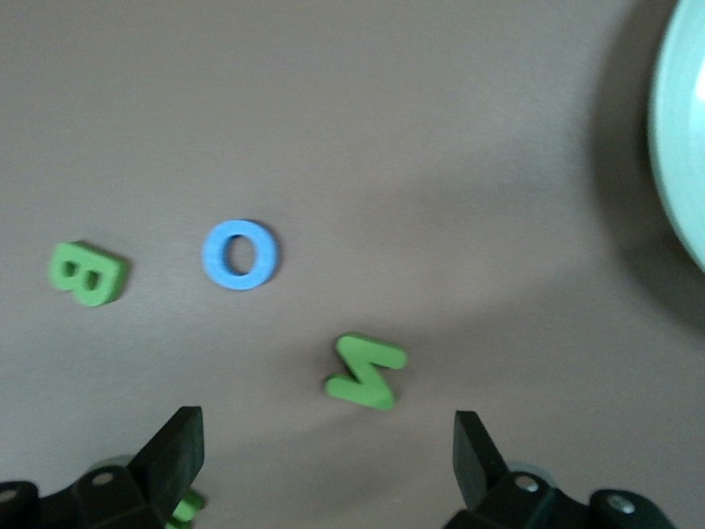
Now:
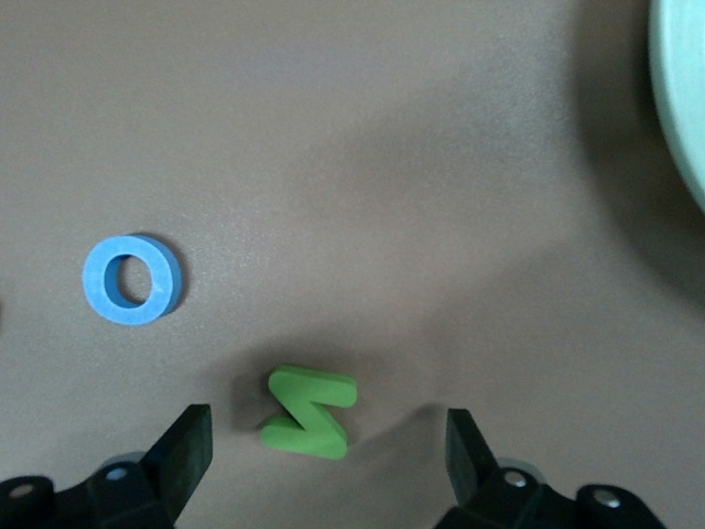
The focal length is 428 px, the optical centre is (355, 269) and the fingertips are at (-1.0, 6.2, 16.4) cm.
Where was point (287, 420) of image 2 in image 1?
[348, 376]
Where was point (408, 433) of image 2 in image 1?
[442, 397]
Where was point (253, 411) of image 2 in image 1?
[324, 365]
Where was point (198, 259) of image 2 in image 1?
[292, 244]
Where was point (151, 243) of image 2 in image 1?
[259, 228]
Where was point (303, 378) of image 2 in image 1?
[365, 343]
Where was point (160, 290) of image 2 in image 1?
[263, 265]
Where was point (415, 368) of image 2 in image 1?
[453, 346]
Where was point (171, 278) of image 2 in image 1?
[272, 256]
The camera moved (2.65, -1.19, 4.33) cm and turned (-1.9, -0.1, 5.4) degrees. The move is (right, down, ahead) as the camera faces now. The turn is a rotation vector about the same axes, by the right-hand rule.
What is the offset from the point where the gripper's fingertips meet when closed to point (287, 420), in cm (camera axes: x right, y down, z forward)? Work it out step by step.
In image 1: (348, 376)
Lens distortion: small
Without the rotation = (348, 376) rotated by (1.9, 0.1, -5.4) degrees = (358, 361)
Shift in x = 358 − 287 = 71 px
Pixels from centre = 358 − 355 = 3 px
Depth = (focal length × move right − pixels from centre × move ahead) / shift = (428 × 2.65 − 3 × 4.33) / 71 = (1134.2 − 12.99) / 71 = 1121.21 / 71 = 15.8 cm
Right of the camera = (x − centre x) × depth / focal length = (287 − 355) × 15.8 / 428 = -2.5 cm
Down from the camera = (y − centre y) × depth / focal length = (420 − 269) × 15.8 / 428 = 5.6 cm
From the fingertips = (right, down, depth) − fingertips = (-2.5, 5.6, 15.8) − (-1.0, 6.2, 16.4) = (-1.5, -0.6, -0.6) cm
Would closing now pinch that exact spot? yes
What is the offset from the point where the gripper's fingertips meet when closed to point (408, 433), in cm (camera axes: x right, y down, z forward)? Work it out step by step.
In image 1: (442, 397)
Lens distortion: small
Without the rotation = (442, 397) rotated by (1.9, 0.1, -5.4) degrees = (453, 373)
Shift in y = 373 − 433 = -60 px
Pixels from centre = 373 − 269 = 104 px
Depth = (focal length × move down − pixels from centre × move ahead) / shift = (428 × (-1.19) − 104 × 4.33) / (-60) = (-509.32 − 450.32) / (-60) = -959.64 / (-60) = 16.0 cm
Right of the camera = (x − centre x) × depth / focal length = (408 − 355) × 16.0 / 428 = 2.0 cm
Down from the camera = (y − centre y) × depth / focal length = (433 − 269) × 16.0 / 428 = 6.1 cm
From the fingertips = (right, down, depth) − fingertips = (2.0, 6.1, 16.0) − (-1.0, 6.2, 16.4) = (3.0, -0.1, -0.4) cm
Would closing now pinch that exact spot? maybe
